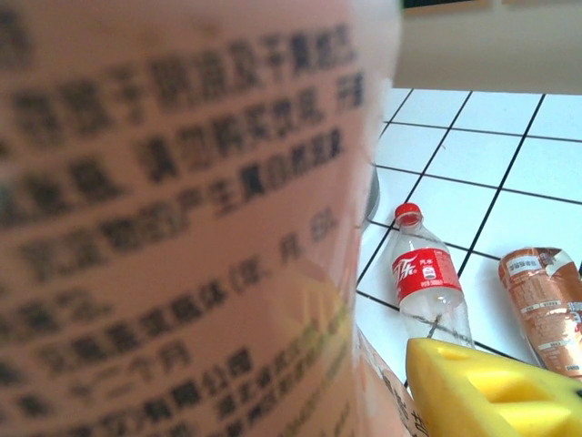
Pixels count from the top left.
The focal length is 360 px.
The spot at pixel (516, 63) sits 57 cm from the camera.
The range from the camera to the spot at pixel (395, 210) is 44 cm.
Comparing how far the spot at pixel (559, 227) and the spot at pixel (558, 45) are from the camera, the nearer is the spot at pixel (559, 227).
